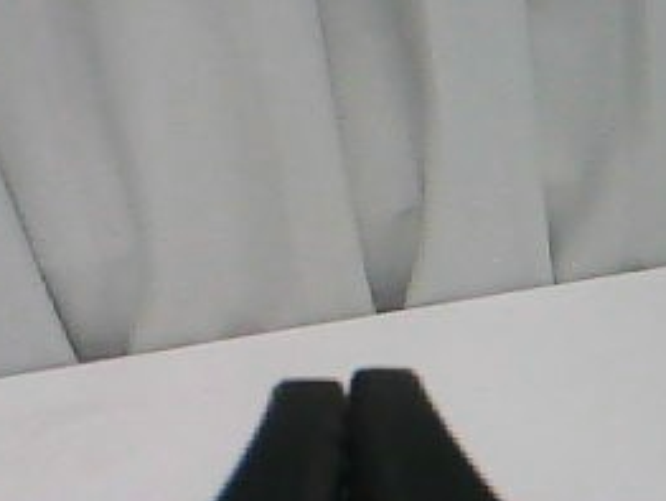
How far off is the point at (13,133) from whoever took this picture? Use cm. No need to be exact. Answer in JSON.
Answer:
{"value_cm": 62}
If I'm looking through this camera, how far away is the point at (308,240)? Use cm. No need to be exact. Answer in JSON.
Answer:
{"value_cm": 66}
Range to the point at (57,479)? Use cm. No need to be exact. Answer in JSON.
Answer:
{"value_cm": 58}
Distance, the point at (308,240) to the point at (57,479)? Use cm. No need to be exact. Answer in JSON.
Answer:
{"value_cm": 17}
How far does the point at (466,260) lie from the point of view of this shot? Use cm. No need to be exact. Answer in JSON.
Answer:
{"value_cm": 67}
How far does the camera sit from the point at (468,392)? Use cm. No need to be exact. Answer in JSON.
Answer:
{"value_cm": 61}
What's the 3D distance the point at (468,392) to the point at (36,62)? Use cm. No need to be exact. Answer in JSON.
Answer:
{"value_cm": 26}
